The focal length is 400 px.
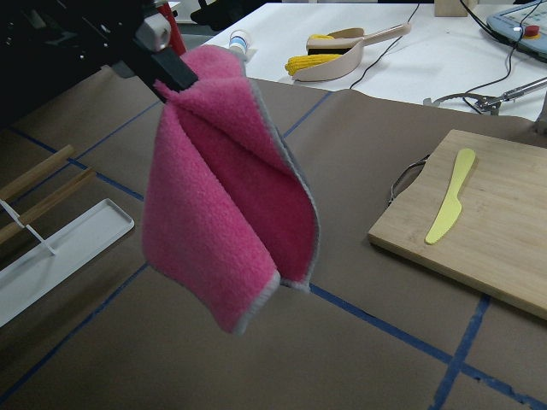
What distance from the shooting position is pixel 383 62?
1043 mm

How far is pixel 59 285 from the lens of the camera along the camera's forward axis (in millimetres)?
581

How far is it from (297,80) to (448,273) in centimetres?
77.7

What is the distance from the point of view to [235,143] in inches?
9.70

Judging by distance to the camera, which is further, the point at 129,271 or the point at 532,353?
the point at 129,271

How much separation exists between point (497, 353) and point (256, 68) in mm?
1018

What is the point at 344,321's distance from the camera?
1.417ft

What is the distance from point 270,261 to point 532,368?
286mm

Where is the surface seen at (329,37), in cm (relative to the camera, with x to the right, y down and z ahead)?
(15.5, -47.2, 111.8)

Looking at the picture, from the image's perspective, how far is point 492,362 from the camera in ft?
1.20

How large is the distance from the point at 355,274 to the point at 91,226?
44.9 cm

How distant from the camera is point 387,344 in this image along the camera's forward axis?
40.2cm

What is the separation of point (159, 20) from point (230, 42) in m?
1.11

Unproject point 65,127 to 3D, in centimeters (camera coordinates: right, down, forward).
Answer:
(-52.0, -18.9, 98.2)

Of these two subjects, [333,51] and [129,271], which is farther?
[333,51]

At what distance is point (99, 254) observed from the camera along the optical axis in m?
0.61

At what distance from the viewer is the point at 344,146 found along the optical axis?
2.152 ft

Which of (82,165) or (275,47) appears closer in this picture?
(82,165)

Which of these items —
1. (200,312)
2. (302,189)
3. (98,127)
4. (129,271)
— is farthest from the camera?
(98,127)

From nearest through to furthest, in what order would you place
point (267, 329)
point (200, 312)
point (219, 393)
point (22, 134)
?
point (219, 393)
point (267, 329)
point (200, 312)
point (22, 134)

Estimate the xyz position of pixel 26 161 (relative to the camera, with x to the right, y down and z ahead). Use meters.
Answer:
(-0.566, -0.098, 0.901)

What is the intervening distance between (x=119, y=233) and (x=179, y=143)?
1.444ft

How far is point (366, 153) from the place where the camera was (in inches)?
24.78
